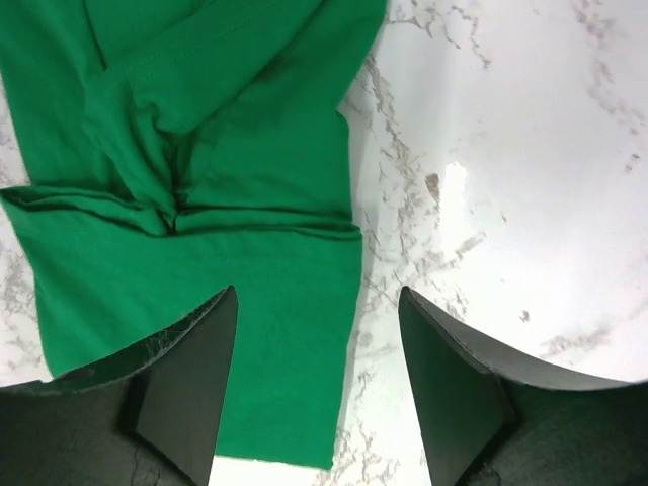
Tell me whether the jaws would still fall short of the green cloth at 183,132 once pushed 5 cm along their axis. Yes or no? yes
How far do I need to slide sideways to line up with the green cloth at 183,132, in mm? left by 67
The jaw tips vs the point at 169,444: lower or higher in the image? higher
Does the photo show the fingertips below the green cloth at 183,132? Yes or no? yes
